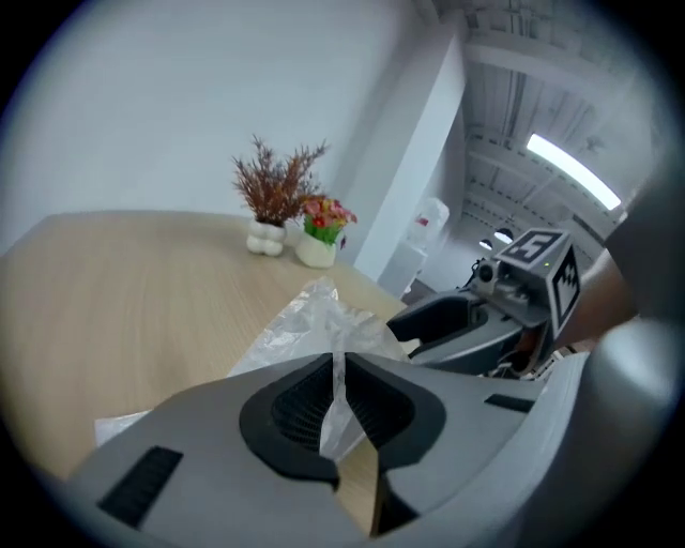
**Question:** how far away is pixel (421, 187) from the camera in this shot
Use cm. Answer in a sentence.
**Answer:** Relative to the camera, pixel (421, 187) sits at a depth of 109.0 centimeters.

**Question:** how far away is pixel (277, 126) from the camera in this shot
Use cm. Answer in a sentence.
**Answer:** The range from the camera to pixel (277, 126) is 50.9 centimeters.

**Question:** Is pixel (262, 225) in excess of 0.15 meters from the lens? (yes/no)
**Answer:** Yes

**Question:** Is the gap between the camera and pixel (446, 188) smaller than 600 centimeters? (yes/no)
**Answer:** Yes

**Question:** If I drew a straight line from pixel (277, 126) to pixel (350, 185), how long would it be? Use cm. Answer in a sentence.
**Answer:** The real-world distance between pixel (277, 126) and pixel (350, 185) is approximately 54.4 centimeters.

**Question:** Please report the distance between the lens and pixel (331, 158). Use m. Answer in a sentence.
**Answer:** From the lens, pixel (331, 158) is about 0.770 meters away.

